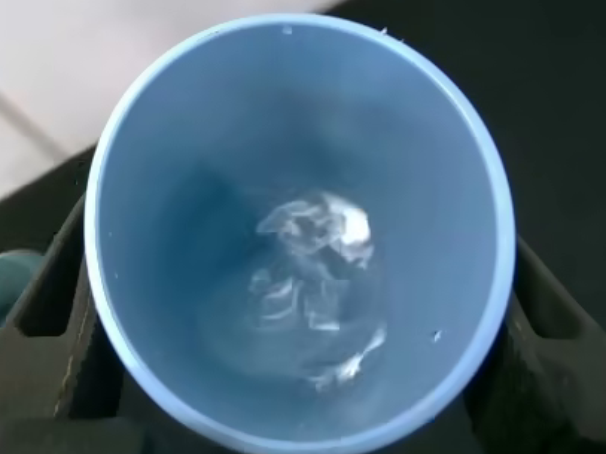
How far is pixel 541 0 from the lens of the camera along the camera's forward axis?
0.43 meters

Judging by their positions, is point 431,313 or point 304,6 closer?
point 431,313

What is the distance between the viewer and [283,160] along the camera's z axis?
0.380 ft

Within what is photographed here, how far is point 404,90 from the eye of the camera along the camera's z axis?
91mm

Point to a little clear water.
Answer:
(311,298)

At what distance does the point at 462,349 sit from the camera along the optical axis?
7.8 cm

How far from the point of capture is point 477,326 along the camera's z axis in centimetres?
7.8

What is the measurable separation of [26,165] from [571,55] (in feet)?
1.54

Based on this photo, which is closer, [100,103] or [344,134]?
[344,134]

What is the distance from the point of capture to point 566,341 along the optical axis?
0.273ft

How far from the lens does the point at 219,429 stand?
67 mm

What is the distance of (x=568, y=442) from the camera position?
73 mm

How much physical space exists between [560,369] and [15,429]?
7.8cm

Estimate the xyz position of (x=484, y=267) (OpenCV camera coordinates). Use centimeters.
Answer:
(2.9, 0.6, 8.3)

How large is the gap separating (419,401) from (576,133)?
37.3 cm

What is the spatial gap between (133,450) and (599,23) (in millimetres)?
478

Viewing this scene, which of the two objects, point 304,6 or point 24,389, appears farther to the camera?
point 304,6

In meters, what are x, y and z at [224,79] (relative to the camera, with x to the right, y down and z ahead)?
(-0.016, -0.029, 0.093)
